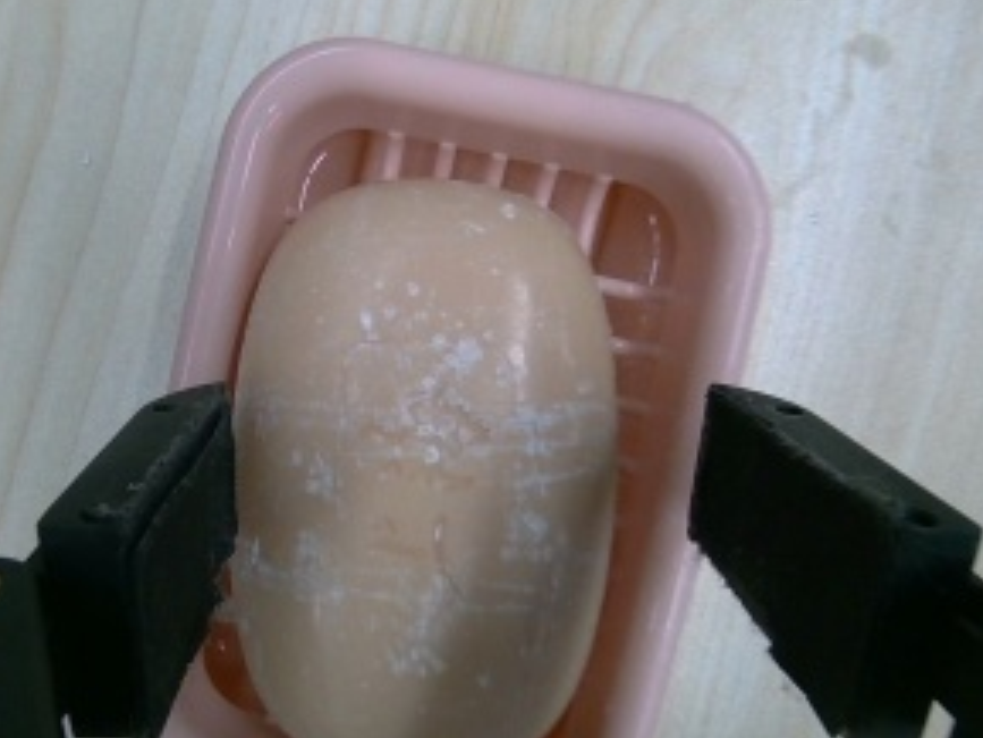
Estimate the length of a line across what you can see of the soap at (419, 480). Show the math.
Actual size ≈ 4.6 cm
Endpoints: (237, 474), (614, 487)
Apparent size = √((614 - 237)² + (487 - 474)²) = 377 px
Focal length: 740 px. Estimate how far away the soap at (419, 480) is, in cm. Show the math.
Depth = focal length · actual size / apparent size = 740 · 4.6 / 377 = 9.0 cm
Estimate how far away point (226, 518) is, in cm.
9.0
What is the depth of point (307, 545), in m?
0.087
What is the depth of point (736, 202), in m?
0.115
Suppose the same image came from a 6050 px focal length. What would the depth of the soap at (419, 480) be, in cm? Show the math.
Depth = focal length · actual size / apparent size = 6050 · 4.6 / 377 = 73.8 cm
